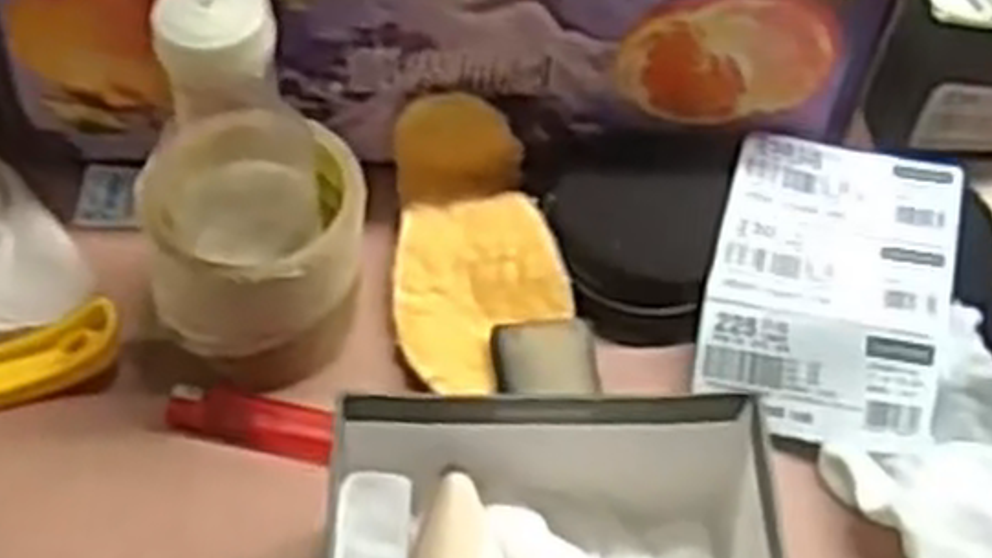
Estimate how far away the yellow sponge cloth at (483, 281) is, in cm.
63.2
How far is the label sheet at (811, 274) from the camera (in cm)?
64.0
